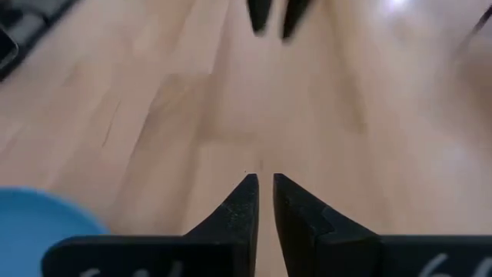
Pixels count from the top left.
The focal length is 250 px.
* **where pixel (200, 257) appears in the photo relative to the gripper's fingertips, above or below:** below
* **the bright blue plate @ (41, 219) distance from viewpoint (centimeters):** 14.2
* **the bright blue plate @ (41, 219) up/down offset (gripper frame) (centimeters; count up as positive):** -3.7
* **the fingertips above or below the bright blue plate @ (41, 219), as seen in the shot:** above
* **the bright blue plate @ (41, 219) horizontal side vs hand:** left
